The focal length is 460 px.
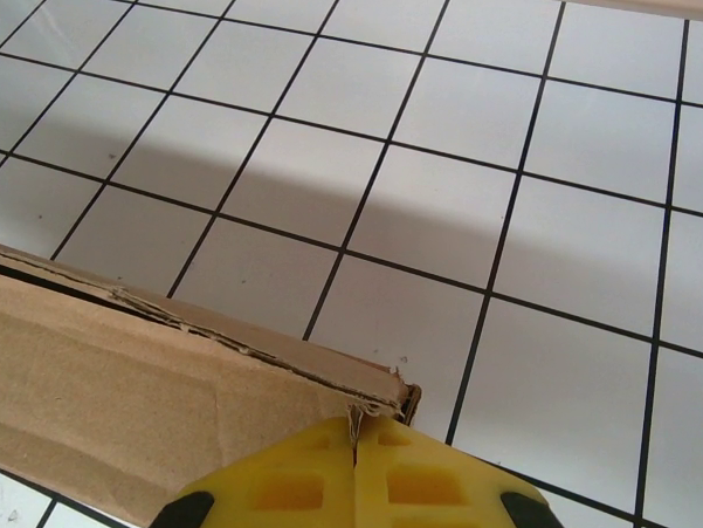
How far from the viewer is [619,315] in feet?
0.928

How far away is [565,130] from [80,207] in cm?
37.4

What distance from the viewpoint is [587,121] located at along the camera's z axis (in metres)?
0.353

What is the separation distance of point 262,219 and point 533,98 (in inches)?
9.14

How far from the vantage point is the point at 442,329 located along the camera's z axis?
287 mm

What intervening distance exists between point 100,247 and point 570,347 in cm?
32.5

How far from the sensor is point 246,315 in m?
0.300

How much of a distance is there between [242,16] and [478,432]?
16.31 inches

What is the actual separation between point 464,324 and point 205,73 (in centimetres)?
31.1

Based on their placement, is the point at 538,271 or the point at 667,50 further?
the point at 667,50

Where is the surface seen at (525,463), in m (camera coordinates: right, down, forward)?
(0.095, 0.108, 0.249)

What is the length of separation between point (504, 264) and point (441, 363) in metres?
0.080

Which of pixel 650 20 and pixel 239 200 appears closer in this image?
pixel 239 200

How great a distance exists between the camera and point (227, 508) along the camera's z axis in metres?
0.059

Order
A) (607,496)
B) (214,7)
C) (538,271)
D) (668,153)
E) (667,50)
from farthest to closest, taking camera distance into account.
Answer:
(214,7)
(667,50)
(668,153)
(538,271)
(607,496)

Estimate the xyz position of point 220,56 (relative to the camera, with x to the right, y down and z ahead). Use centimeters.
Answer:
(-11.8, -18.6, 41.6)

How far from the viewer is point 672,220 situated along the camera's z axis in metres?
0.310

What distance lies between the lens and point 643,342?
274mm

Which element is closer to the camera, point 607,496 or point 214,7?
point 607,496

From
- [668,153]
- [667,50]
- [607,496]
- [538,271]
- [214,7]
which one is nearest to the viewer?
[607,496]

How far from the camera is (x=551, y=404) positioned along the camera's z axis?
0.858ft

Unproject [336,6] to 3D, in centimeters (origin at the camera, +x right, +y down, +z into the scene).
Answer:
(-1.4, -24.2, 43.6)

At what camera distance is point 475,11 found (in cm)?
41.9
